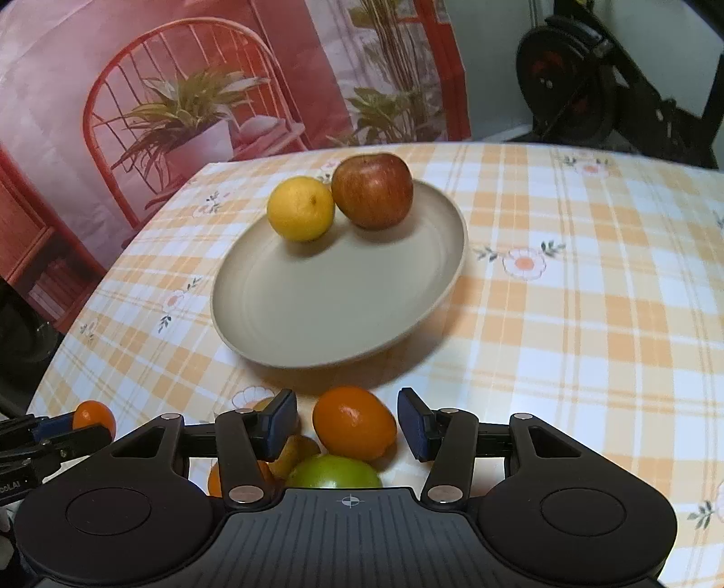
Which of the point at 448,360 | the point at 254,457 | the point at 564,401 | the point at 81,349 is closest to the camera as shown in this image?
the point at 254,457

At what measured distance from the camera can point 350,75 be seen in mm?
622

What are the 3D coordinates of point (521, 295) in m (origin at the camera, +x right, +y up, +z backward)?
(0.113, 0.014, -0.198)

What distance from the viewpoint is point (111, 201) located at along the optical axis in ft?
1.74

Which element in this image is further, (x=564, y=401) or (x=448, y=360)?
(x=448, y=360)

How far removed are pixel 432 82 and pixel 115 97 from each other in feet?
2.44

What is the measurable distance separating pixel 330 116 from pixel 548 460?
78.6 cm

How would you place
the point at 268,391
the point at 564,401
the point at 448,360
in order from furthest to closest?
the point at 268,391
the point at 448,360
the point at 564,401

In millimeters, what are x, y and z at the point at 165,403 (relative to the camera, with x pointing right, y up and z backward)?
(-145, -70, -238)

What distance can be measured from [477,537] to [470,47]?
1.41 m

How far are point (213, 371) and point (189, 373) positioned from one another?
0.03 m

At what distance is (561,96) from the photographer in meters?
0.82

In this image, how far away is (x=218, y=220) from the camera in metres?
0.39

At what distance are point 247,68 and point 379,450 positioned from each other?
27.30 inches

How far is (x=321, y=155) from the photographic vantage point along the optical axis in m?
0.42

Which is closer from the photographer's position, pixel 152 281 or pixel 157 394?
pixel 157 394

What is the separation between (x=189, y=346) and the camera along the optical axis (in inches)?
10.57

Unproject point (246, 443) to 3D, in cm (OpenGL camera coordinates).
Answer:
(-2.5, -3.2, -7.7)

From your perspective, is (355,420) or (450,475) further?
(355,420)

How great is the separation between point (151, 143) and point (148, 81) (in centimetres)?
13.0

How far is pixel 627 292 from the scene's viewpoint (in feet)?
0.55

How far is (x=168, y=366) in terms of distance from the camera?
26.3cm

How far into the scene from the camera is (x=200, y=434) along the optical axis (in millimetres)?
87
